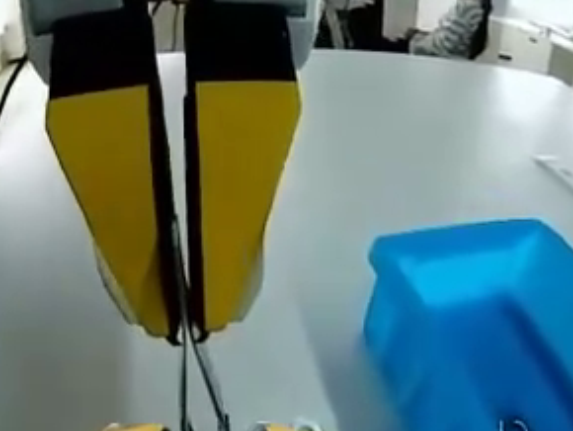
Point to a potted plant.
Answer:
not in frame
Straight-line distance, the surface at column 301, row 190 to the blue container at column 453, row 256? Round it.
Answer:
approx. 0.14 m
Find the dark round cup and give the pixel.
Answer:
not visible
